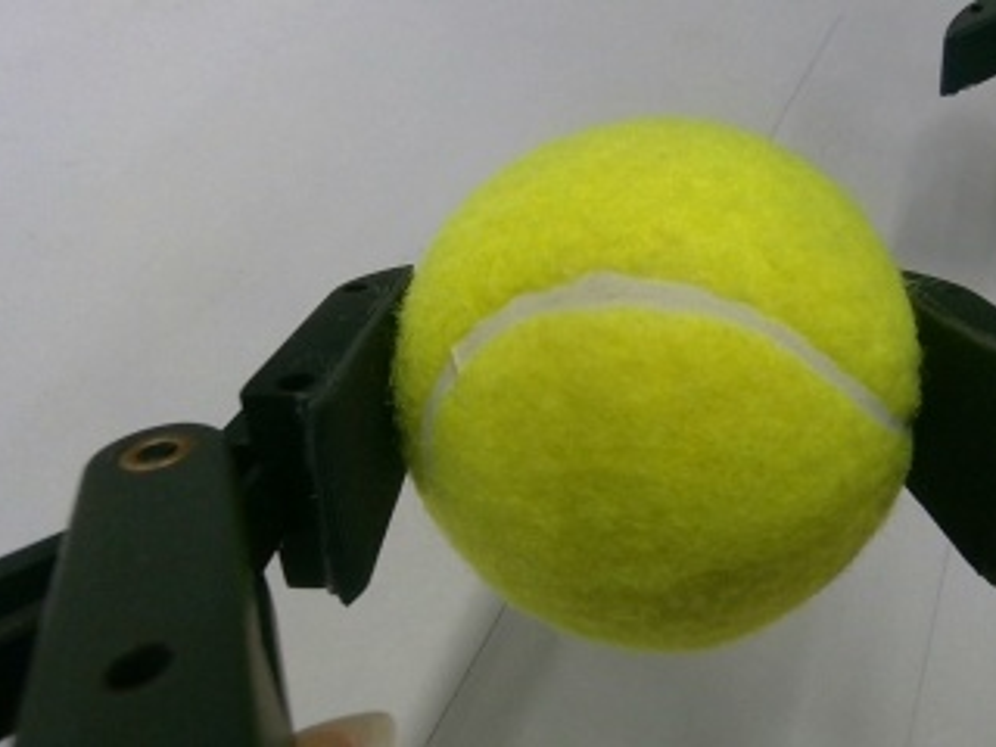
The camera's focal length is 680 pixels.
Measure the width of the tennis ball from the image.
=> about 52 mm
